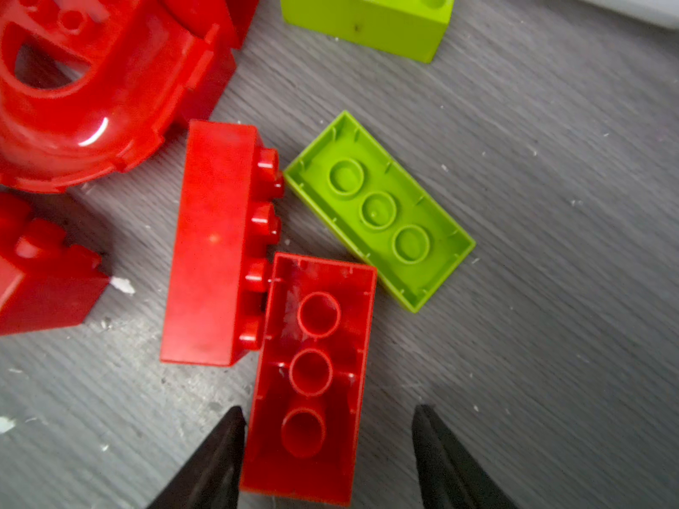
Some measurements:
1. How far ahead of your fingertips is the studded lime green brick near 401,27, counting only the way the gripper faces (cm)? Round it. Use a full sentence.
Along where the gripper points, the separation between its tips and the studded lime green brick near 401,27 is 7 centimeters.
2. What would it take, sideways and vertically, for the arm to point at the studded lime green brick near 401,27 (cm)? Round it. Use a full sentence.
To face the studded lime green brick near 401,27 head-on, the hand should translate 3 centimeters right and 11 centimeters up.
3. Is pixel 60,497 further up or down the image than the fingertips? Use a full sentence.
Pixel 60,497 is further down in the image.
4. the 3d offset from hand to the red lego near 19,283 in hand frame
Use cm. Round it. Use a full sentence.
Using the gripper's own axes, the move from the fingertips to the red lego near 19,283 is 8 centimeters left, 5 centimeters up and 0 centimeters forward.
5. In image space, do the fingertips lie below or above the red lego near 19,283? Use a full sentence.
The fingertips appear below the red lego near 19,283 in the image.
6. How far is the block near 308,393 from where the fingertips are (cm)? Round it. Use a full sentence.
Right now, the block near 308,393 is 2 centimeters from the gripper tips.
